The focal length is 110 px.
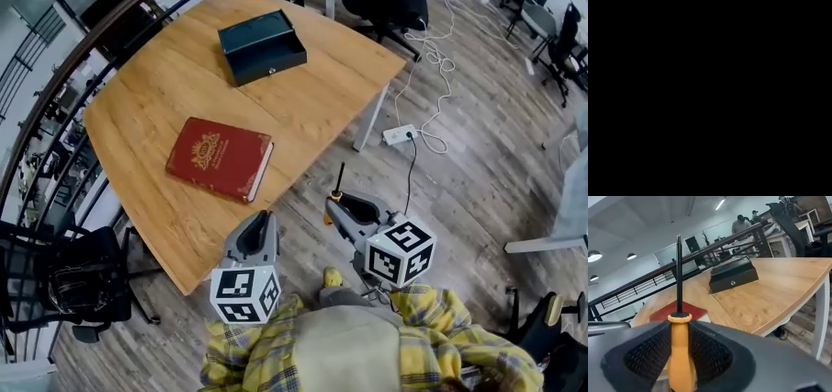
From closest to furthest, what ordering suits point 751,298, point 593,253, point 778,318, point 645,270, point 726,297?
point 778,318, point 751,298, point 726,297, point 593,253, point 645,270

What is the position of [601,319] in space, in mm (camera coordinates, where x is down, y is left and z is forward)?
(455, 1422, 1154)

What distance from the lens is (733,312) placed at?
0.41m

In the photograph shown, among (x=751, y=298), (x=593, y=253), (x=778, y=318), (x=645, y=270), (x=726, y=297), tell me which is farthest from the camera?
(x=645, y=270)

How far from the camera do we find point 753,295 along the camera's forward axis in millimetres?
440

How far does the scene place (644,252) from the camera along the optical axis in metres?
4.55

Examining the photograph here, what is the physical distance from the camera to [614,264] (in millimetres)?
4133

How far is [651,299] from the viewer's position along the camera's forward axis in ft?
3.23

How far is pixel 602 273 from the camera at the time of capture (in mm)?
4010

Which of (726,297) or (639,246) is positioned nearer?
(726,297)

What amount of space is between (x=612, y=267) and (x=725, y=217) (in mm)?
6270

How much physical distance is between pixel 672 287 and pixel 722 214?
5588 millimetres

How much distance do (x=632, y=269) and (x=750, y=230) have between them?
541.5 cm

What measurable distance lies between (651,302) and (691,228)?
5217mm

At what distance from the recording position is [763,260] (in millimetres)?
729

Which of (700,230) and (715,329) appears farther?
(700,230)

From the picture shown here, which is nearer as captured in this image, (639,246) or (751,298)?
(751,298)

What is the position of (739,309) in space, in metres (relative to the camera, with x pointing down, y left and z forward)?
(0.053, -0.100, 0.407)

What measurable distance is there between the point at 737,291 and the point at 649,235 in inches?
216.97

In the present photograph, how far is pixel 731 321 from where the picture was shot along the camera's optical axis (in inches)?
14.53

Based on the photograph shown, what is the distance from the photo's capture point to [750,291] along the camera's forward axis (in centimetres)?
47.7

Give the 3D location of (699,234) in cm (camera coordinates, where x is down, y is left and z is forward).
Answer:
(-293.9, 43.7, 515.6)

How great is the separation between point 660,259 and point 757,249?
4.88 metres
